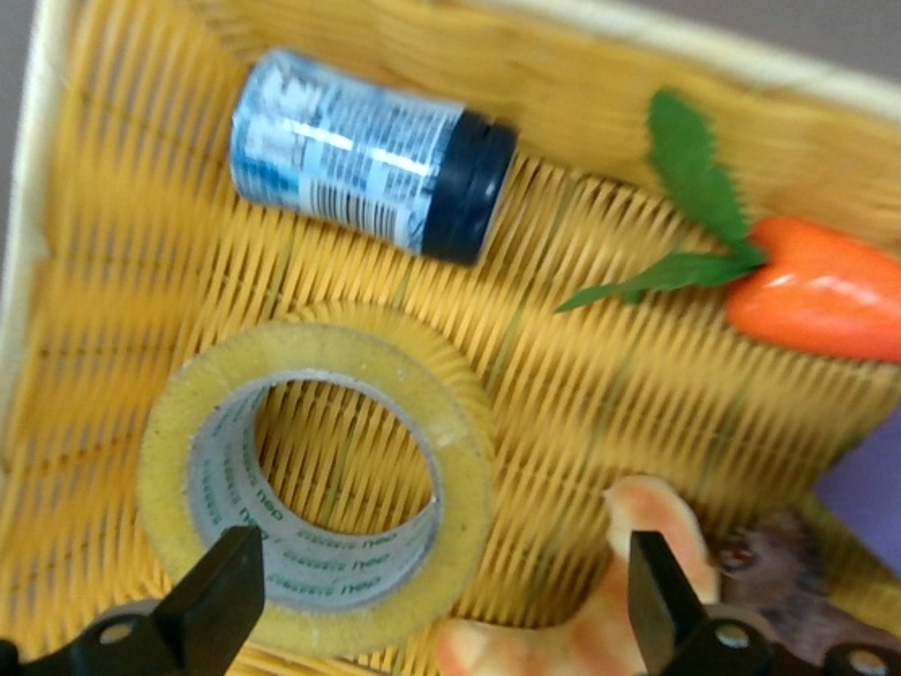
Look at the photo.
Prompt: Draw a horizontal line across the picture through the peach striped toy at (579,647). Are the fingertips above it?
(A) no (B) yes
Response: B

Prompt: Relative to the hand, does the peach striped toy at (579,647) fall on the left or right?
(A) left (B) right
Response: B

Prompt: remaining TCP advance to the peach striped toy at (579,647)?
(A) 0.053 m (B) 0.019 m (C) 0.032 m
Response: A

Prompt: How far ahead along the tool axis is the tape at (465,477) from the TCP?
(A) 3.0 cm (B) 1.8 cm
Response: A

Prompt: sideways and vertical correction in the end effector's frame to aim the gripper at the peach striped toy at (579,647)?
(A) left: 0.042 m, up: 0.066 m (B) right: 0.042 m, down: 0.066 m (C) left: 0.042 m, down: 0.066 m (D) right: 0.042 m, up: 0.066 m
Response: B

